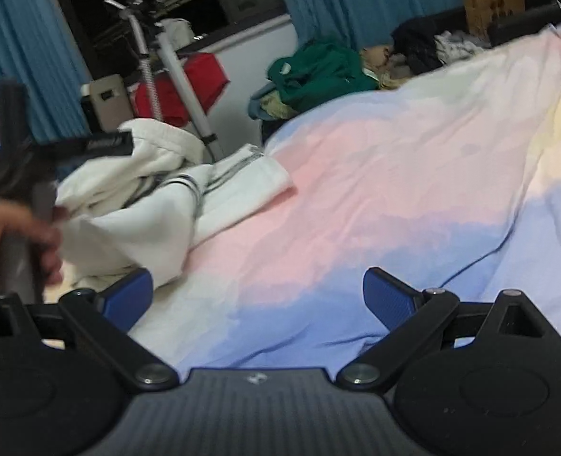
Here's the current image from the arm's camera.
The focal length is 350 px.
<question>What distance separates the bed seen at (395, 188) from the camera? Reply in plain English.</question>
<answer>It's roughly 41.1cm from the lens.</answer>
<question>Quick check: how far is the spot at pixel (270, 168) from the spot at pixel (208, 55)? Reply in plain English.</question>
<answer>That's roughly 109.2cm.</answer>
